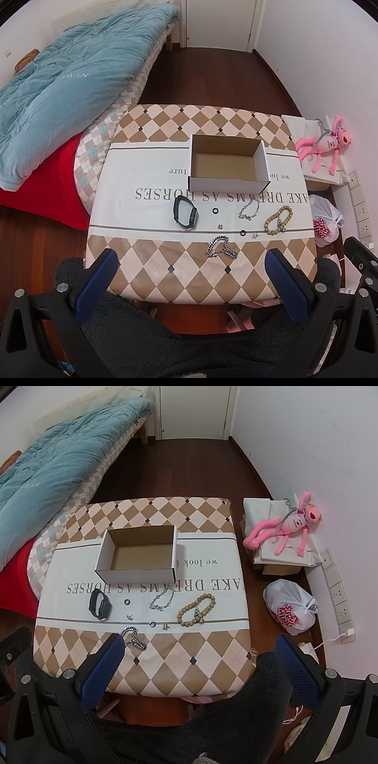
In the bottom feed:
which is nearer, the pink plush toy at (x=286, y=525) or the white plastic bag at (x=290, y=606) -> It looks like the white plastic bag is nearer.
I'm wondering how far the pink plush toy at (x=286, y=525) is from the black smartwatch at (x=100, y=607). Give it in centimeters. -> Roughly 86.4 cm in a straight line.
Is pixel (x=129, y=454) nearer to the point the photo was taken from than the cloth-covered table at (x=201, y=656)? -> nope
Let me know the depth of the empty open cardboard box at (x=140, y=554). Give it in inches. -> That's 17.9 in.
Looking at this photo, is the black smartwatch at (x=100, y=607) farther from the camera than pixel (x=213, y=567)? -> nope
